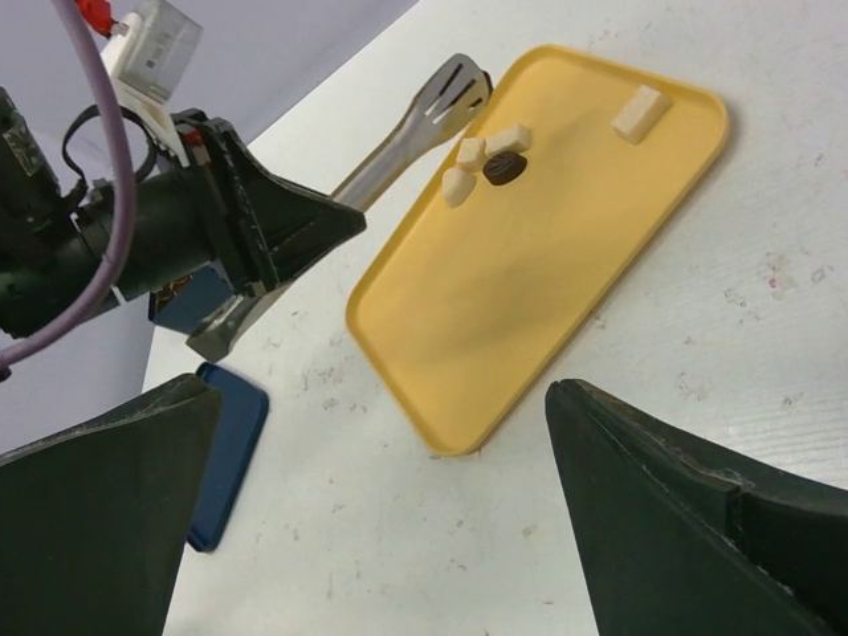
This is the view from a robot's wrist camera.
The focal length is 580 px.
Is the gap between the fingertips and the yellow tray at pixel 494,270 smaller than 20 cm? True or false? False.
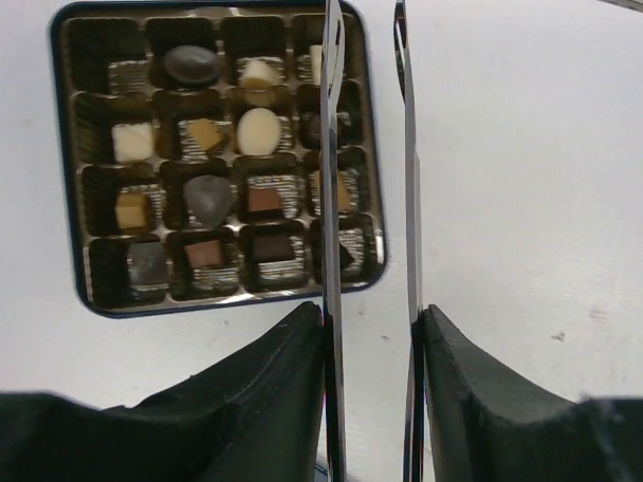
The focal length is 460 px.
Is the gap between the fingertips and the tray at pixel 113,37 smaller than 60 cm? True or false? True.
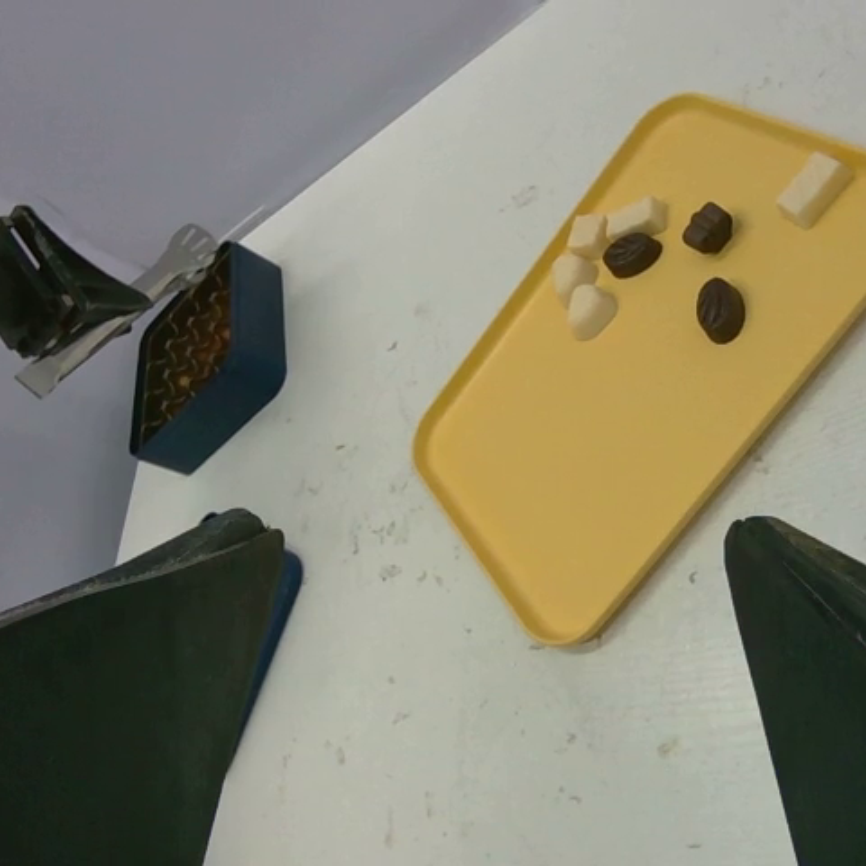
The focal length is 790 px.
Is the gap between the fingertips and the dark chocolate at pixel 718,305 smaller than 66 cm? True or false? True.
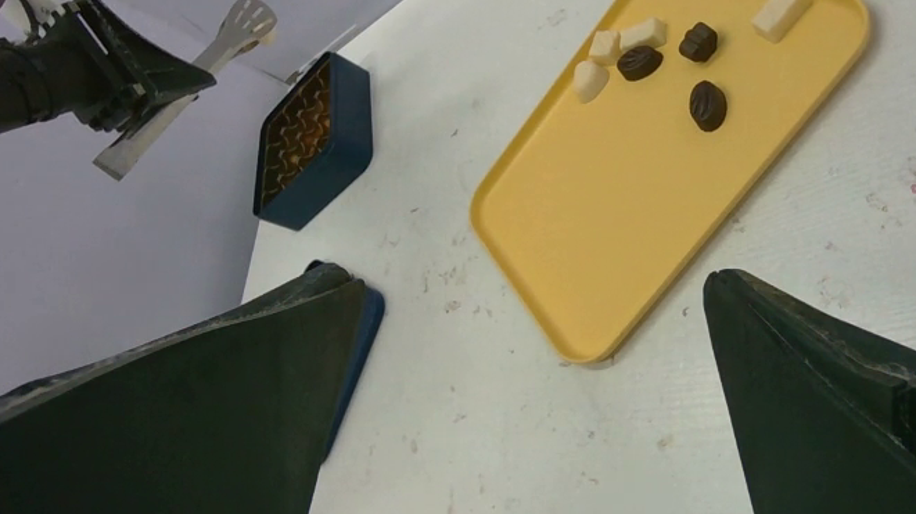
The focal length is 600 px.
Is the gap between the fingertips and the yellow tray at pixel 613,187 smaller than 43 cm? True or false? True.
